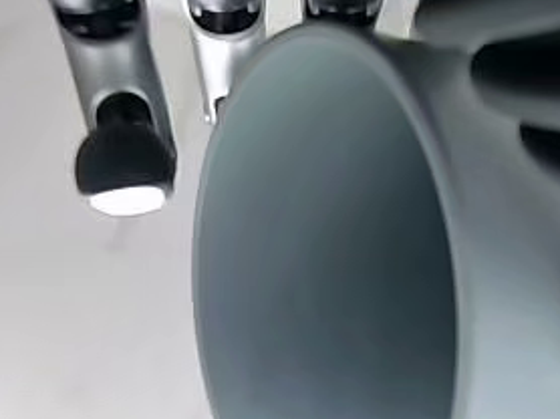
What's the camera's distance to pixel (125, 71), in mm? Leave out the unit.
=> 112
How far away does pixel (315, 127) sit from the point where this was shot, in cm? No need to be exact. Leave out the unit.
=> 10
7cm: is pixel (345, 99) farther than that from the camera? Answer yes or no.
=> Yes.
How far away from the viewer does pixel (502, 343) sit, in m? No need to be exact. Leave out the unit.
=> 0.06
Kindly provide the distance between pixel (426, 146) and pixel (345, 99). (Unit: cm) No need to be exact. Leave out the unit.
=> 4
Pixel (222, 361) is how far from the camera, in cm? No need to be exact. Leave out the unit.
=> 13
